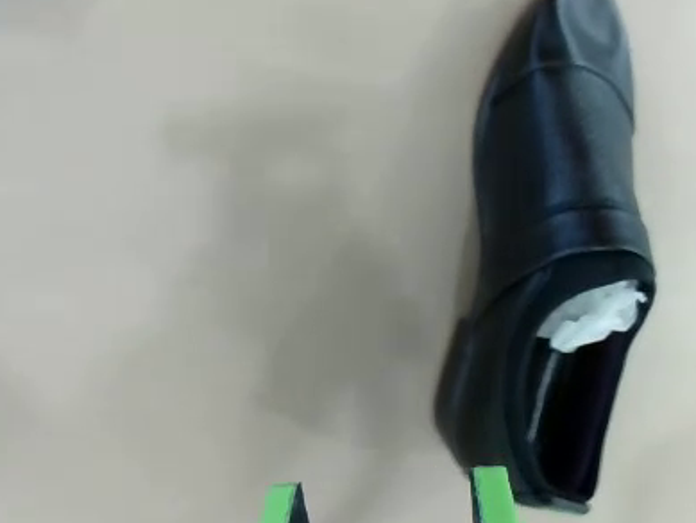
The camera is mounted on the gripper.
From the viewpoint of this photo, the spot at pixel 611,484 is 15.3 inches away.
The spot at pixel 364,90 is at a depth of 12.5 inches.
The picture puts the spot at pixel 127,27 at a depth of 11.3 inches.
The spot at pixel 108,445 lies at roughly 12.1 inches from the camera.
The distance between the lens and the spot at pixel 612,142 is 11.5 inches.
The range from the camera to the spot at pixel 407,375 is 13.5 inches.
In camera coordinates, the spot at pixel 233,495 has a depth of 12.9 inches.
